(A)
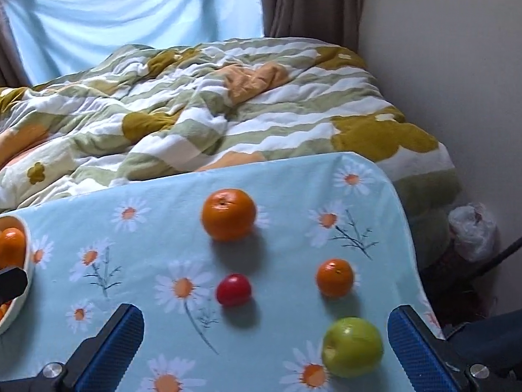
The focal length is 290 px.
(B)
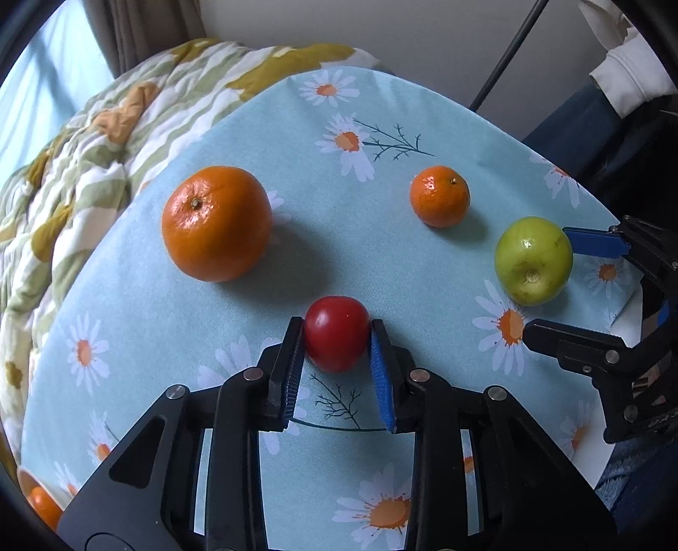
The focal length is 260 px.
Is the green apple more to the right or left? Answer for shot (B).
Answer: Right.
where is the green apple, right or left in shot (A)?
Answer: Right.
